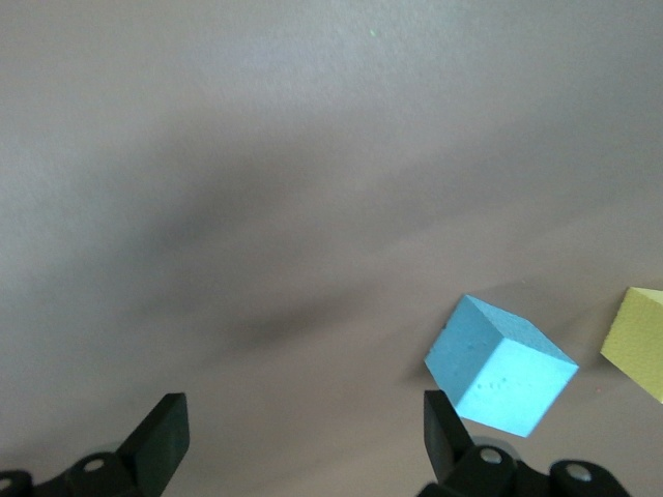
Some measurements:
Q1. Along the approach direction, how far must the gripper still advance to reach the yellow block?
A1. ~11.4 centimeters

Q2. Should the TCP slide left or right to align with the yellow block?
A2. Right

